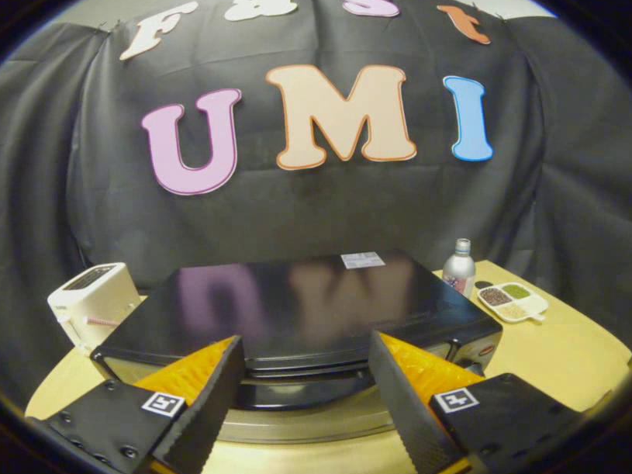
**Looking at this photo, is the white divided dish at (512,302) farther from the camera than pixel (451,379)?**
yes

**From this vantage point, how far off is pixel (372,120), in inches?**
22.0 inches

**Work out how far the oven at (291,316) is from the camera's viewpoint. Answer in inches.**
7.8 inches

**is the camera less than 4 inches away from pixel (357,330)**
no

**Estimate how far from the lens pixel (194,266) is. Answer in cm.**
68.3 centimeters

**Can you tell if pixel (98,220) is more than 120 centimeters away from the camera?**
no

